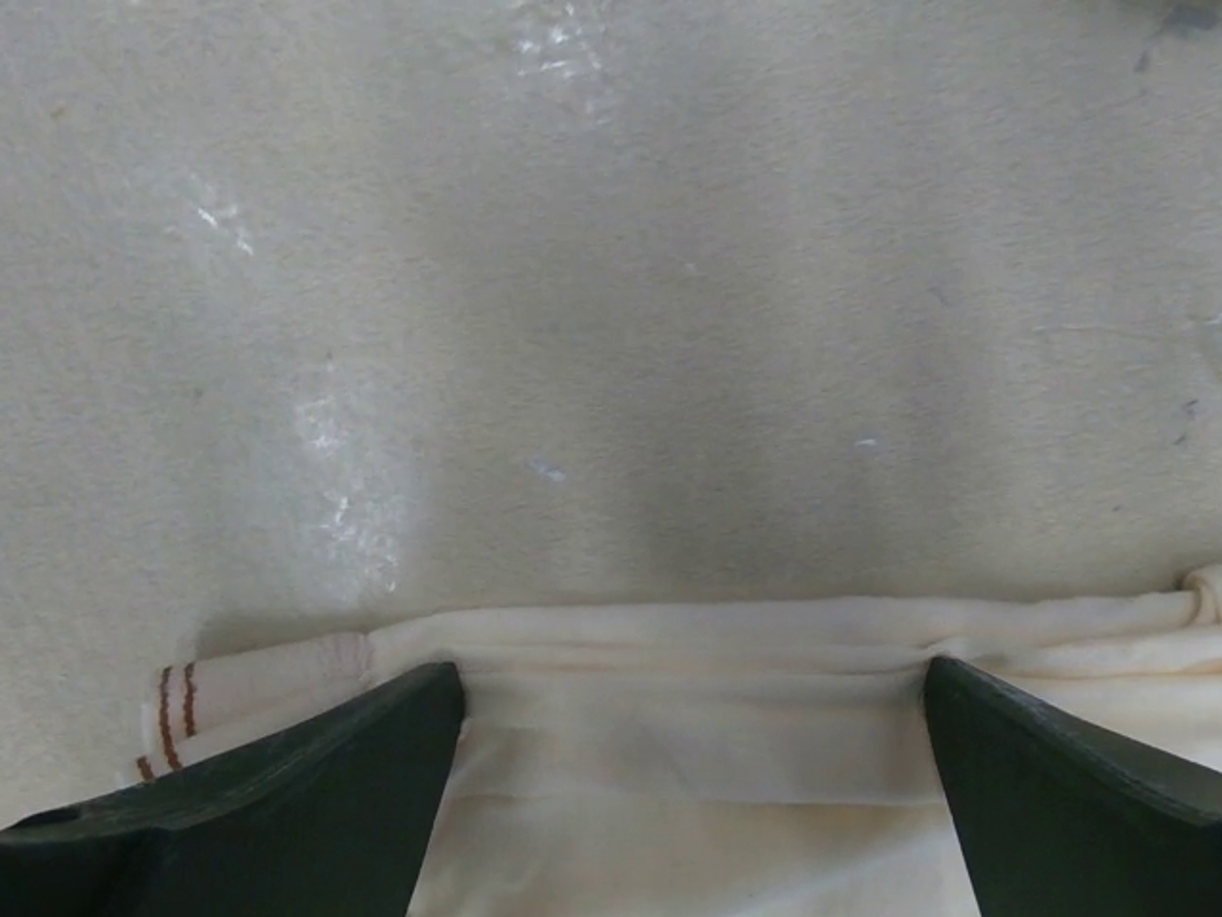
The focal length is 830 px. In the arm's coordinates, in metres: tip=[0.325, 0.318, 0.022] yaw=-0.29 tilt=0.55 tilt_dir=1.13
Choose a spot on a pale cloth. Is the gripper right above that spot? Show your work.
Pale cloth: at (697, 772)
Going straight down, the gripper lands at: (682, 662)
Offset right in the image ≈ 0.003 m
Offset up in the image ≈ -0.021 m
Image right, in the arm's axes = (cos(yaw), sin(yaw)) = (cos(-0.29), sin(-0.29)) = (0.958, -0.286)
Image up, in the arm's axes = (-sin(yaw), cos(yaw)) = (0.286, 0.958)
Move = offset right × image right + offset up × image up = 0.003 × (0.958, -0.286) + (-0.021) × (0.286, 0.958) = (-0.003, -0.021) m
Goal = tip + move = (0.325, 0.318) + (-0.003, -0.021) = (0.322, 0.297) m
Length of the move = √((-0.003)² + (-0.021)²) = 0.021 m
Lined up (within 0.02 m)? 0.021 ≥ 0.02, so no
